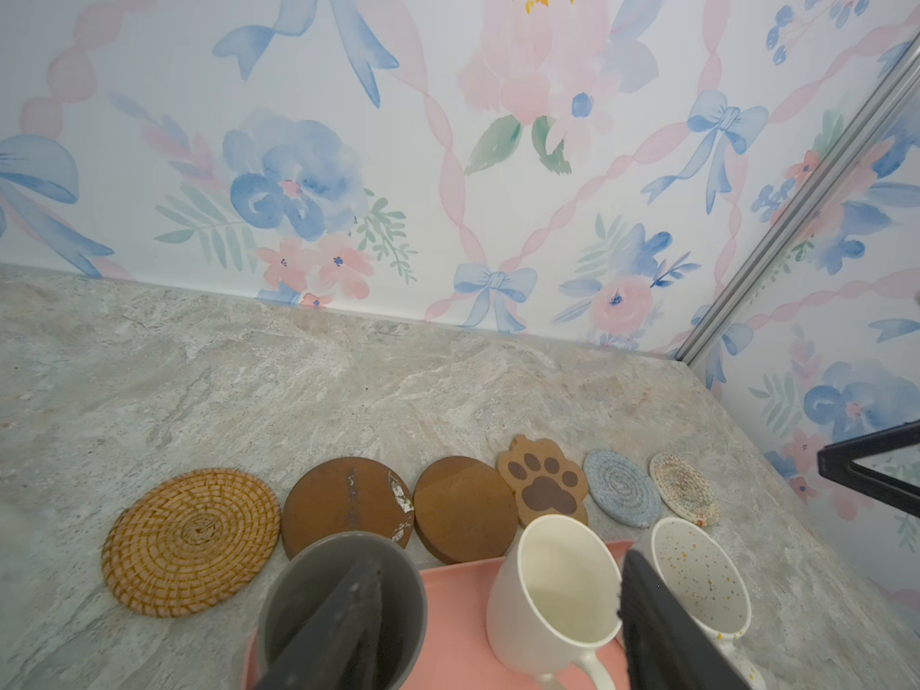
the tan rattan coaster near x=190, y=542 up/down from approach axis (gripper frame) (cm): 16.0 down
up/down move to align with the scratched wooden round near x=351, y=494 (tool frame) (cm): 17.8 down
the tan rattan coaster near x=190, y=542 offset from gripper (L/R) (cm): 22.5 to the left
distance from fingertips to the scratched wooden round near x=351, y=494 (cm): 29.8
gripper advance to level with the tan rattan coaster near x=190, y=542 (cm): 14.2
